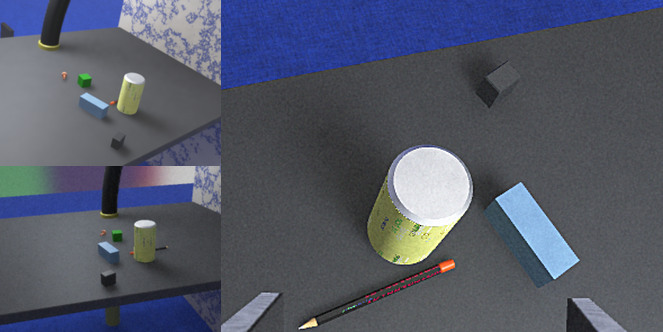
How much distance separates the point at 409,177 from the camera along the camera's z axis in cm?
45.1

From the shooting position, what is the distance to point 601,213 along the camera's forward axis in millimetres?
621

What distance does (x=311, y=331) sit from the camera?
1.667 ft

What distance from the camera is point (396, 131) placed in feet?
1.972

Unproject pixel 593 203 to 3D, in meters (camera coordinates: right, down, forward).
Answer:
(0.154, 0.038, 0.624)

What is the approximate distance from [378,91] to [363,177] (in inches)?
3.73

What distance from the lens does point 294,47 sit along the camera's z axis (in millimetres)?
1369

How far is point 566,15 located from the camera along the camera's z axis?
1.601 m

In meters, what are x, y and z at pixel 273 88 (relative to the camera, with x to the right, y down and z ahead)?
(-0.163, -0.075, 0.588)

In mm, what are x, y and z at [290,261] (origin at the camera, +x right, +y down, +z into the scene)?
(-132, 83, 527)

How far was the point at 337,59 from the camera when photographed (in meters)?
1.384

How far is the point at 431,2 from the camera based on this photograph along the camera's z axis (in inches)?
59.50

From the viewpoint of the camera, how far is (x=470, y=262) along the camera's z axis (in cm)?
56.6
